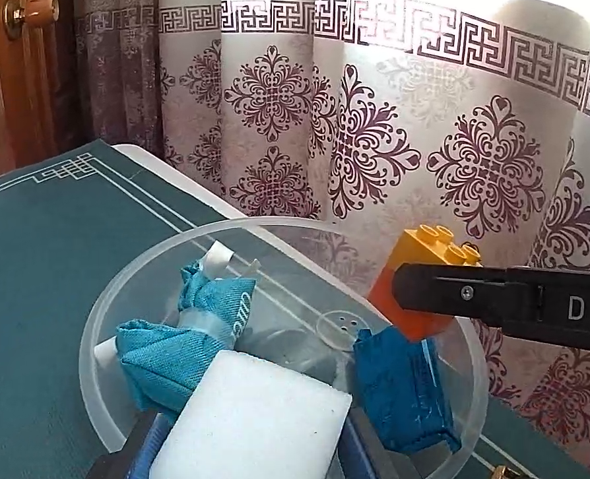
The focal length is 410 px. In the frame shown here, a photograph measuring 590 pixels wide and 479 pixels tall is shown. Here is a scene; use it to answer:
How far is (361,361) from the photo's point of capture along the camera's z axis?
221mm

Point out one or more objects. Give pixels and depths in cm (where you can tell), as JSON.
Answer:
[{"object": "green table mat", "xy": [3, 270], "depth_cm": 27.8}, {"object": "clear bowl", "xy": [96, 376]}]

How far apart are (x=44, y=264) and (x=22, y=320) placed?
66 mm

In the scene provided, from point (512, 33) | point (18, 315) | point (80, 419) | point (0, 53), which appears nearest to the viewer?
point (80, 419)

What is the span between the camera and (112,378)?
18.0cm

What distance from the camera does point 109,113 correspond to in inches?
30.75

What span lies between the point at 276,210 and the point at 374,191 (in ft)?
1.04

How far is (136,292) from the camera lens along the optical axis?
237 mm

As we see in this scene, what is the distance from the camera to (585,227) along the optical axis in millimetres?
210

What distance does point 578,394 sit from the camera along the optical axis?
0.31 meters

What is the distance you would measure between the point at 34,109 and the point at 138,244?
1.503ft

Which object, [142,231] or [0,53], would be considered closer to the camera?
[142,231]

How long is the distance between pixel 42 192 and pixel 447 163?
423 mm

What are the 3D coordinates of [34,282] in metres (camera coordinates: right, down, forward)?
(-0.202, 0.027, 0.270)

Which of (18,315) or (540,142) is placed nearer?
(18,315)

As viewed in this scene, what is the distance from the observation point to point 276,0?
49.4 centimetres

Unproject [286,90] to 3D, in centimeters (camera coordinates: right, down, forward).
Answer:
(-0.9, -22.3, 57.5)

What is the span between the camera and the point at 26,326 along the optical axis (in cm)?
23.2
